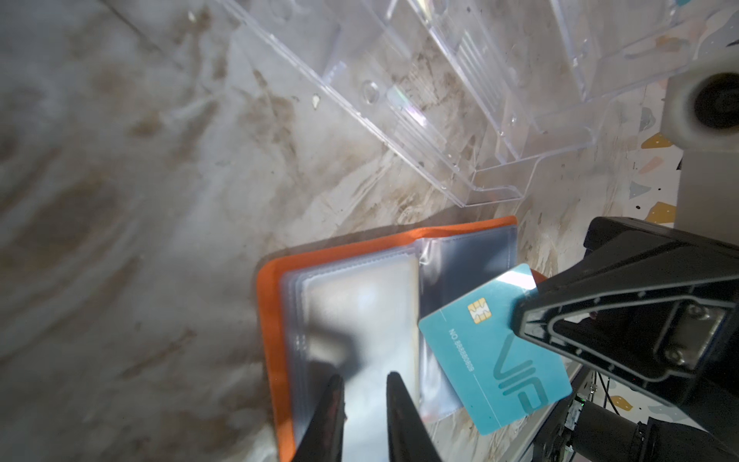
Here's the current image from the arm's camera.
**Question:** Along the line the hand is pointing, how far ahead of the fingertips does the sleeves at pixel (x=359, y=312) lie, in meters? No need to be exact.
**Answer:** 0.02 meters

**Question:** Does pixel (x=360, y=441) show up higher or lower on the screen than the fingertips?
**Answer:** lower

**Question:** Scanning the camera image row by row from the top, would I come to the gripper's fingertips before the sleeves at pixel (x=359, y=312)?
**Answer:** no

